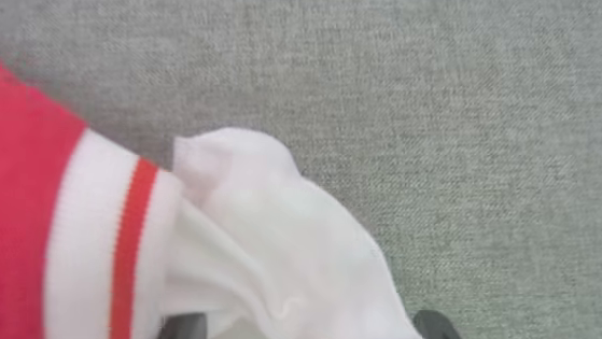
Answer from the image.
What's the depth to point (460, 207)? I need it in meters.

0.143m.

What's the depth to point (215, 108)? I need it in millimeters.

150mm.

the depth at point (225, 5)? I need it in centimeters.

16.2cm.

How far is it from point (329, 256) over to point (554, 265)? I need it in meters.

0.072m.

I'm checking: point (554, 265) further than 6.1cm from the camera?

Yes.

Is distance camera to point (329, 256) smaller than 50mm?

No.

